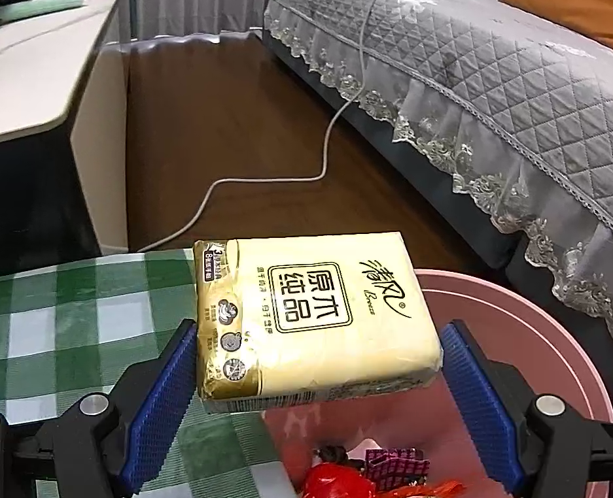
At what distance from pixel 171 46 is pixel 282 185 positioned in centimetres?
129.2

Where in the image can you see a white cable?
(325, 148)

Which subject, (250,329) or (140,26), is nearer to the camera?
(250,329)

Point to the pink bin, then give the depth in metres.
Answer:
[579,383], 0.240 metres

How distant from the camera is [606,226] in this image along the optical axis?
15.21 inches

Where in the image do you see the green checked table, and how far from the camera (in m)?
(76, 337), 0.193 m

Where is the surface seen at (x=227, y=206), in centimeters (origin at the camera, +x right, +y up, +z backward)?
(-15.5, 8.3, -78.0)

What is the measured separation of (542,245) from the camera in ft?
1.618

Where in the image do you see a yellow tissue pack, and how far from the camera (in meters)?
[315, 317], 0.115 meters

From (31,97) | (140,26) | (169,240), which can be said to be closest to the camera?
(31,97)

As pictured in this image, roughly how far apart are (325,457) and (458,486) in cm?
15.0

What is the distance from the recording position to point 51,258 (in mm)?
223

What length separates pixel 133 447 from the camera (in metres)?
0.067

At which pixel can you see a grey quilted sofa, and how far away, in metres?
(553, 89), 0.416 metres

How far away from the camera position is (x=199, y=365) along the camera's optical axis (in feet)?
0.348

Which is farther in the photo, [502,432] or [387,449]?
[387,449]

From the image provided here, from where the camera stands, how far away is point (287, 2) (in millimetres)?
1141

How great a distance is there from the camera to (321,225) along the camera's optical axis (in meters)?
0.760

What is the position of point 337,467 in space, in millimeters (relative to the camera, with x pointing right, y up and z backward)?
(31, -236, -387)

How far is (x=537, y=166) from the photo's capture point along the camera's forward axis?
472mm

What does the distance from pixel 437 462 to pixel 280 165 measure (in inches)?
27.69

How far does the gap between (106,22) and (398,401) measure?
549 millimetres
